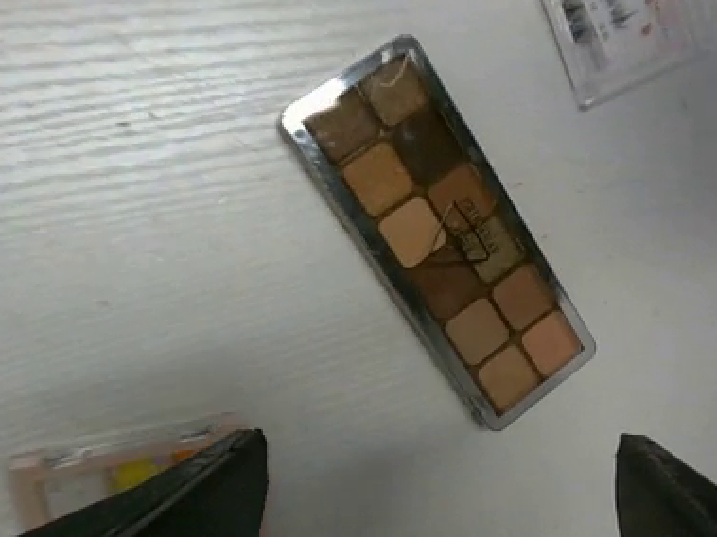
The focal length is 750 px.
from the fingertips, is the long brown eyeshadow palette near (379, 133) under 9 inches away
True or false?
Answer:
True
